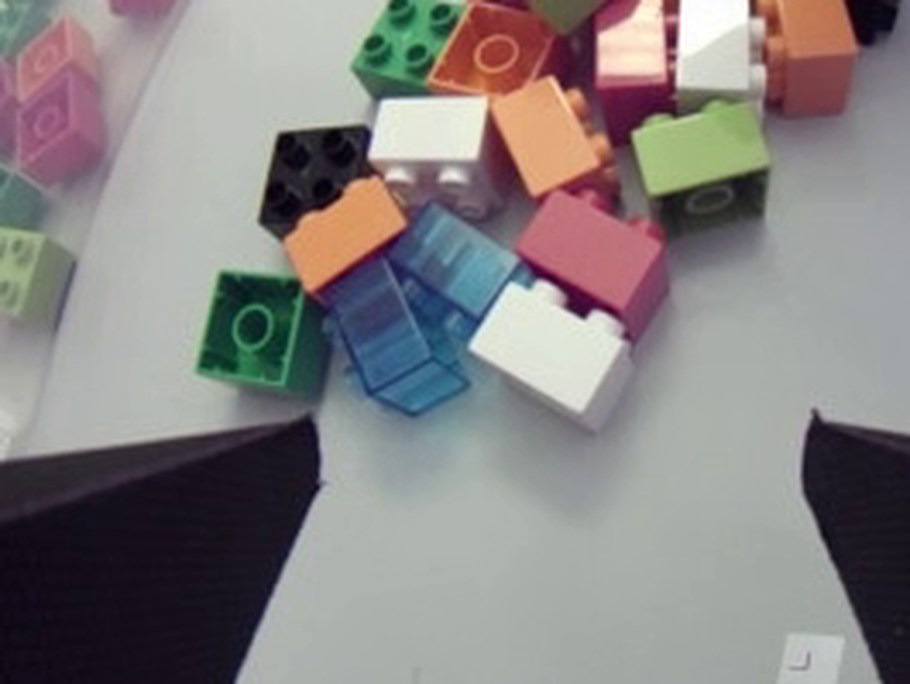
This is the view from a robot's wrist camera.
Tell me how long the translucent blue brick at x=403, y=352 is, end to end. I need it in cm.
Around 4.0 cm
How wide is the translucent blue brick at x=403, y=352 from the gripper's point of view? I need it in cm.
Around 2.2 cm
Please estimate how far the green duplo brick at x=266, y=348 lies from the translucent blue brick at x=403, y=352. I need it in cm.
Around 4.7 cm
